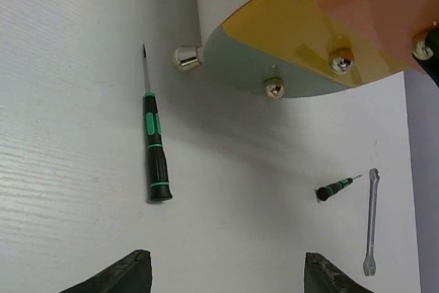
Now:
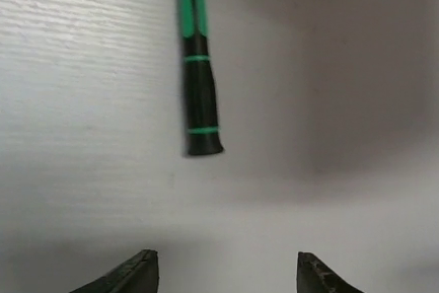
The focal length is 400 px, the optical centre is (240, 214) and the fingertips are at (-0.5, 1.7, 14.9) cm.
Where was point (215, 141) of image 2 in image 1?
[167, 190]
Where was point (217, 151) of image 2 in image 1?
[168, 197]
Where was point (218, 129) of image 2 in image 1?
[169, 183]
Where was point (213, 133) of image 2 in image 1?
[166, 185]
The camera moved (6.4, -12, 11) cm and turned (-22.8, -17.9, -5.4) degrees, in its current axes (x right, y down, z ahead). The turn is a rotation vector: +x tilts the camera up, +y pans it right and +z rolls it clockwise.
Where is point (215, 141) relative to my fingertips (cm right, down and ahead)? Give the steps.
Match in image 1: (167, 190)
Lens distortion: small
With the camera's turn undone = (167, 190) rotated by (22.8, 17.9, 5.4) degrees = (305, 15)
Parallax in y = 15 - 141 = -126 px
Pixels from centre = 15 - 214 = -199 px
Depth = (focal length * move down - pixels from centre * move ahead) / parallax = (400 * (-12) - (-199) * 11) / (-126) = (-4800 - (-2189)) / (-126) = -2611 / (-126) = 20.7 cm
Right of the camera = (x - centre x) * depth / focal length = (215 - 240) * 20.7 / 400 = -1.3 cm
Down from the camera = (y - centre y) * depth / focal length = (141 - 214) * 20.7 / 400 = -3.8 cm
Offset = (right, down, depth) - fingertips = (-1.3, -3.8, 20.7) - (-0.5, 1.7, 14.9) = (-0.8, -5.5, 5.8) cm
Would closing now pinch that exact spot? no
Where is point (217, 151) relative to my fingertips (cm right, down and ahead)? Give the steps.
Match in image 1: (168, 197)
Lens distortion: small
With the camera's turn undone = (168, 197) rotated by (22.8, 17.9, 5.4) degrees = (305, 24)
Parallax in y = 24 - 151 = -127 px
Pixels from centre = 24 - 214 = -190 px
Depth = (focal length * move down - pixels from centre * move ahead) / parallax = (400 * (-12) - (-190) * 11) / (-127) = (-4800 - (-2090)) / (-127) = -2710 / (-127) = 21.3 cm
Right of the camera = (x - centre x) * depth / focal length = (217 - 240) * 21.3 / 400 = -1.2 cm
Down from the camera = (y - centre y) * depth / focal length = (151 - 214) * 21.3 / 400 = -3.4 cm
Offset = (right, down, depth) - fingertips = (-1.2, -3.4, 21.3) - (-0.5, 1.7, 14.9) = (-0.7, -5.1, 6.4) cm
Would closing now pinch that exact spot? no
